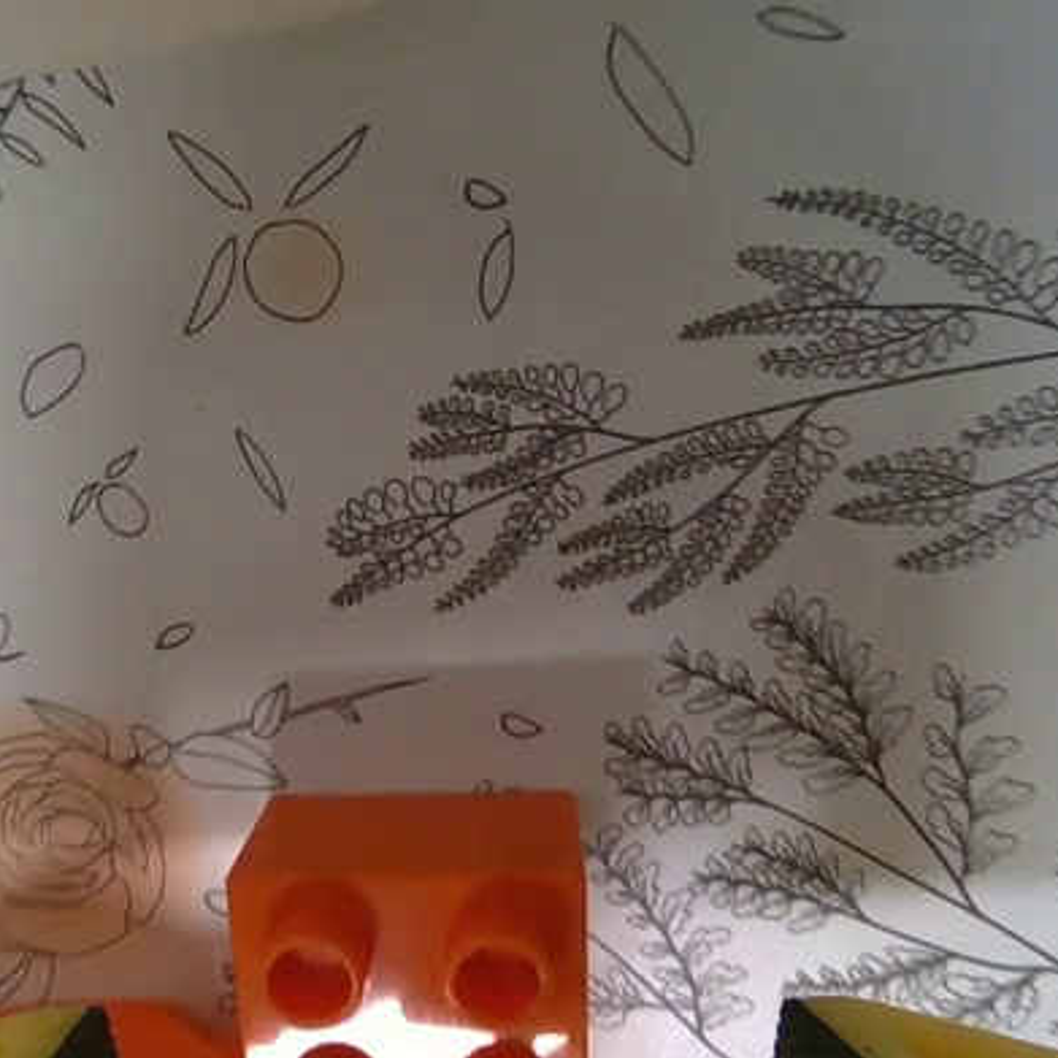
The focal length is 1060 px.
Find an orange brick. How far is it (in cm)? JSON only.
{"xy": [407, 926], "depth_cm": 9.2}
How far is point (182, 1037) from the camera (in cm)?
11.4
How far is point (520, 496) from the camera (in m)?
0.101
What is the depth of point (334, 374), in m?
0.099
